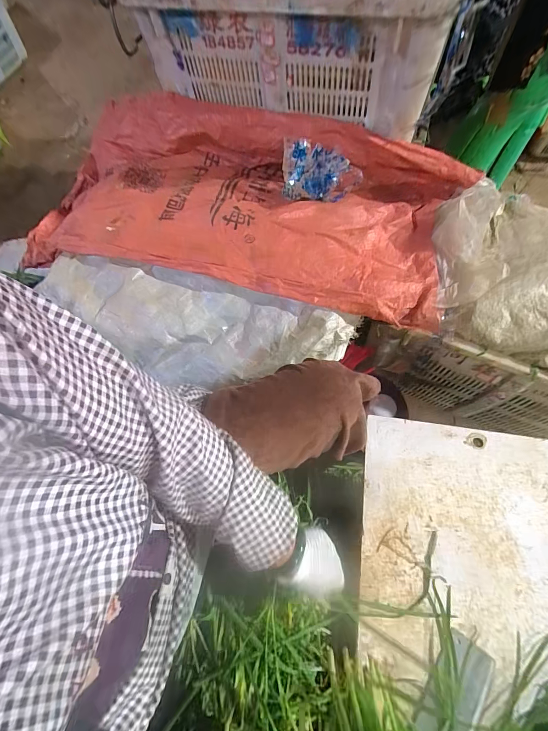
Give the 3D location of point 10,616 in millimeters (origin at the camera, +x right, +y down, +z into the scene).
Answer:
(-153, 145, 192)

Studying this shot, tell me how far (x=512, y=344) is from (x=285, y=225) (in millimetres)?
502

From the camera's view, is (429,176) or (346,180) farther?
(429,176)

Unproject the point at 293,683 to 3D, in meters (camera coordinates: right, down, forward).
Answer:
(0.029, 0.477, 0.498)

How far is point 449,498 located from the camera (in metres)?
0.583

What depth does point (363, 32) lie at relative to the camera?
60.9cm

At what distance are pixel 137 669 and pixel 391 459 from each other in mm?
474

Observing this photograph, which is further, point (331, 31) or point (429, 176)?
point (429, 176)

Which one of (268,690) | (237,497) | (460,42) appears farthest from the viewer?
(460,42)

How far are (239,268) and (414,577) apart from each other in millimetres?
616

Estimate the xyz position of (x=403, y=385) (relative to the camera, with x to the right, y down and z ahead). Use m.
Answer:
(0.363, 0.055, 0.929)

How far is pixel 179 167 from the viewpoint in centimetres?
81.0

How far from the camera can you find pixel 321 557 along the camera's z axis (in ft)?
1.534

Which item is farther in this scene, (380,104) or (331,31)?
(380,104)

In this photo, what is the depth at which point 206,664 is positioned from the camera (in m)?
0.489

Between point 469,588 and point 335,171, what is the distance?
802 mm

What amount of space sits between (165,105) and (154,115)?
0.035 m

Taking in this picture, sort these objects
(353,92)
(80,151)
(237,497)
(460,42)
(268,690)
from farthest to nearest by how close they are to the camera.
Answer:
(80,151)
(353,92)
(460,42)
(268,690)
(237,497)

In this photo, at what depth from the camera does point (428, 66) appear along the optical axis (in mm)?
628

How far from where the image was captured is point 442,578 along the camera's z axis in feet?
1.729

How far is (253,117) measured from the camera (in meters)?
0.727

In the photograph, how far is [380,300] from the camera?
24.27 inches

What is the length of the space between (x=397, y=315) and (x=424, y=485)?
0.313m
